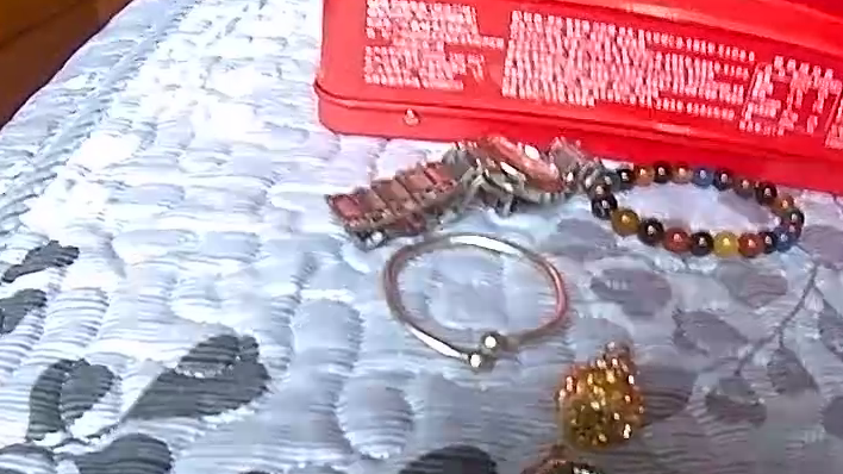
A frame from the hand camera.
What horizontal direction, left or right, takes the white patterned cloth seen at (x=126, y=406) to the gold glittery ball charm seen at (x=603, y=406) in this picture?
right

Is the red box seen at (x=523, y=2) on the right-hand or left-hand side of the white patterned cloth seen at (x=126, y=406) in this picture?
right

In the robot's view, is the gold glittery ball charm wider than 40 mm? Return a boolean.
false

